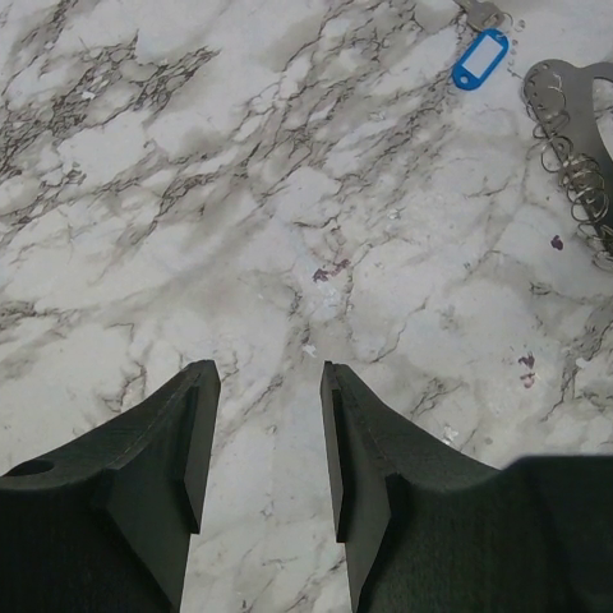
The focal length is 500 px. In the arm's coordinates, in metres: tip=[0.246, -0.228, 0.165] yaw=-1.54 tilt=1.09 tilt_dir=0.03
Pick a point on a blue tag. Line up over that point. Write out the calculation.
Blue tag: at (473, 69)
Where the gripper would land: (278, 400)
Error right in the picture ≈ 0.130 m
Error up in the picture ≈ 0.217 m
Picture right, in the arm's axes = (cos(yaw), sin(yaw)) = (cos(-1.54), sin(-1.54)) = (0.031, -1.000)
Picture up, in the arm's axes = (-sin(yaw), cos(yaw)) = (1.000, 0.031)
Move = error right × picture right + error up × picture up = 0.130 × (0.031, -1.000) + 0.217 × (1.000, 0.031) = (0.221, -0.123) m
New position = tip + move = (0.246, -0.228) + (0.221, -0.123) = (0.467, -0.351) m
Length of the move = √(0.221² + (-0.123)²) = 0.253 m
Lined up to begin with (within 0.02 m)? 0.253 ≥ 0.02, so no
